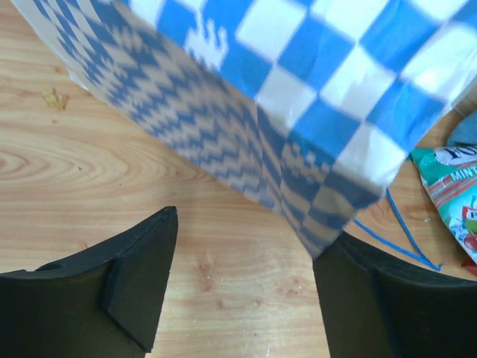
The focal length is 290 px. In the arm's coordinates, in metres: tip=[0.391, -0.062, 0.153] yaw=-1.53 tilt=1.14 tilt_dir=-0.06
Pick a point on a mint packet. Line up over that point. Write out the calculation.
Mint packet: at (448, 168)
Where the gripper would land: (241, 217)
Gap right in the picture ≈ 0.257 m
Gap up in the picture ≈ 0.082 m
Picture right, in the arm's axes = (cos(yaw), sin(yaw)) = (cos(-1.53), sin(-1.53)) = (0.041, -0.999)
Picture up, in the arm's axes = (-sin(yaw), cos(yaw)) = (0.999, 0.041)
Move = gap right × picture right + gap up × picture up = 0.257 × (0.041, -0.999) + 0.082 × (0.999, 0.041) = (0.092, -0.253) m
Goal = tip + move = (0.391, -0.062) + (0.092, -0.253) = (0.483, -0.315) m
Distance to move = √(0.092² + (-0.253)²) = 0.269 m
Lined up before the move (within 0.02 m)? 0.269 ≥ 0.02, so no
